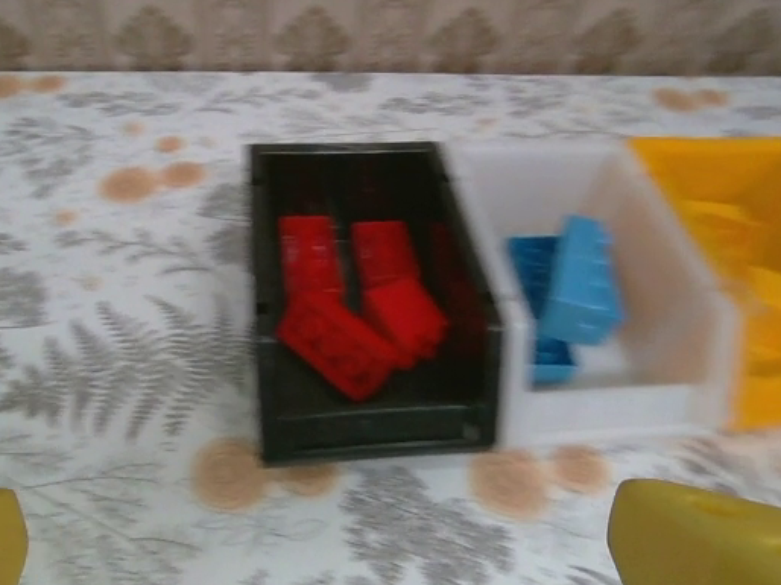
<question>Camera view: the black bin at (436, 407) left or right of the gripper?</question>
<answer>right</answer>
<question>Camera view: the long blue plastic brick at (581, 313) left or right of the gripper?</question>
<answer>right</answer>
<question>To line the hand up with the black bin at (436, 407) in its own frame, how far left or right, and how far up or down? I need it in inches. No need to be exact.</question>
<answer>2 inches right / 4 inches down</answer>
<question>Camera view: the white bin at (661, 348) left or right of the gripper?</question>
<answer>right</answer>
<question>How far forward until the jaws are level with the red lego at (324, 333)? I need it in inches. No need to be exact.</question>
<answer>9 inches</answer>
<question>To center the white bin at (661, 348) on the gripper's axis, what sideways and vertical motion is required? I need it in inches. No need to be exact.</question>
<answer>8 inches right / 4 inches down</answer>
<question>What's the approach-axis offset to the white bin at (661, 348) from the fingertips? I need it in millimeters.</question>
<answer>222 millimeters</answer>
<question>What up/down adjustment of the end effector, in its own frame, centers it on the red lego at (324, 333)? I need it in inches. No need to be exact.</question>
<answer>4 inches down</answer>
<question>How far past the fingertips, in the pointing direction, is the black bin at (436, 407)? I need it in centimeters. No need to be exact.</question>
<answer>17 centimeters</answer>
